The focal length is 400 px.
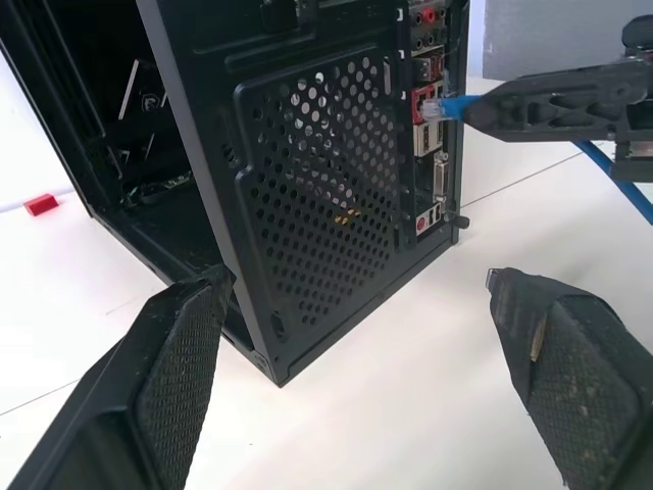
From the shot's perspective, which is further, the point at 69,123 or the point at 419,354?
the point at 69,123

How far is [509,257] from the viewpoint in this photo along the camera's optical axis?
301 millimetres

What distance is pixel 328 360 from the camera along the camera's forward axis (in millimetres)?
246

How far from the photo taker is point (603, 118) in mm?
159

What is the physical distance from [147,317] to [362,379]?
0.583ft

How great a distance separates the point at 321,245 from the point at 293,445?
104 millimetres

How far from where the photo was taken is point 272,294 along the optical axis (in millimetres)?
205

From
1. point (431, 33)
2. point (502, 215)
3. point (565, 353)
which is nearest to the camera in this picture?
point (565, 353)

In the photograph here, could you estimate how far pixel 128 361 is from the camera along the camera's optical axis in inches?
2.52

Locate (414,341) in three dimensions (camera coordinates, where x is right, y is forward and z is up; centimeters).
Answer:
(5.5, 24.8, -5.9)

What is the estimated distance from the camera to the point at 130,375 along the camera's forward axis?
6.2 centimetres

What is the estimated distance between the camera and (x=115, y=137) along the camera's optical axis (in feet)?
1.450

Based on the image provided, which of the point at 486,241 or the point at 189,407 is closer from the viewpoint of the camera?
the point at 189,407

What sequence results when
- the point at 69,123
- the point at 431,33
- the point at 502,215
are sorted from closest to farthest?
the point at 431,33 → the point at 502,215 → the point at 69,123

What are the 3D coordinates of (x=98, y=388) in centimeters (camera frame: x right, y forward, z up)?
(-3.4, 6.0, -2.2)

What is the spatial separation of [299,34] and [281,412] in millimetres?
190

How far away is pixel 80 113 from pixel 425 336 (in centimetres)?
40.9

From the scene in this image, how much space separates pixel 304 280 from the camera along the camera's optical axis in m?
0.218

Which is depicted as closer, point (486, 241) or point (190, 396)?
point (190, 396)

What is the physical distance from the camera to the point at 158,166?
0.480 m

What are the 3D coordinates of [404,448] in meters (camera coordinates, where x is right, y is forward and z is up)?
(0.038, 0.193, -0.098)

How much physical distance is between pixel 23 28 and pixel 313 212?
0.364 m

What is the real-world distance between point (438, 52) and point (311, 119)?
10.4 centimetres
